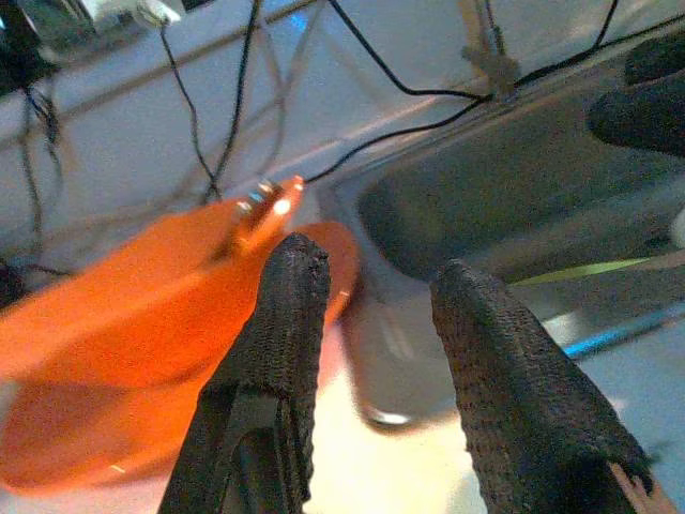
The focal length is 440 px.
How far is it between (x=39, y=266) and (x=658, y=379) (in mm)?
689

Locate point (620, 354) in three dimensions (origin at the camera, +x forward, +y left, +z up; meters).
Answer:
(0.147, -0.094, -0.033)

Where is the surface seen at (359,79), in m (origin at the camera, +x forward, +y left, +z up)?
(0.552, -0.018, 0.229)

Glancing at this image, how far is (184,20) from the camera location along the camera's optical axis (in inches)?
19.60

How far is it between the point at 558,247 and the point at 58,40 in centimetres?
62.6

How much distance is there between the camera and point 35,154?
537 mm

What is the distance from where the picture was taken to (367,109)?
57.2 centimetres

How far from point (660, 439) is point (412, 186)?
40.7cm

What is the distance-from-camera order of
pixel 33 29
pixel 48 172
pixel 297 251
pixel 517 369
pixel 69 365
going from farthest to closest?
pixel 48 172, pixel 33 29, pixel 69 365, pixel 297 251, pixel 517 369

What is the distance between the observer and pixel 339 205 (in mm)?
452

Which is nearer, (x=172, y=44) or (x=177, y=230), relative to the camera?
(x=177, y=230)

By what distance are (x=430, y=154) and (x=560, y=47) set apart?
10.13 inches

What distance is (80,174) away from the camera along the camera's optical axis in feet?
1.808

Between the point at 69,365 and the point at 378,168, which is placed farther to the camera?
the point at 378,168

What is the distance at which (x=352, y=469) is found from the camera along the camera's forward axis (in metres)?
0.151

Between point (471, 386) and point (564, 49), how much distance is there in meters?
0.643

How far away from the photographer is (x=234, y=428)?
0.058 meters

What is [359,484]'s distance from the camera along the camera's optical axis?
0.145 metres

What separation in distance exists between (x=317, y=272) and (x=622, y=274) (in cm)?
14.3

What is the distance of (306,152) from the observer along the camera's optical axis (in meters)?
0.585

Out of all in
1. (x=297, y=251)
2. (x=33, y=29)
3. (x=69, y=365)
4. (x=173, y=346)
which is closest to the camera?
(x=297, y=251)

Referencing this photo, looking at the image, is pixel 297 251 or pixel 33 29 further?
pixel 33 29

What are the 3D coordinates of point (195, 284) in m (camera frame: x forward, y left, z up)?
(0.182, 0.063, -0.011)
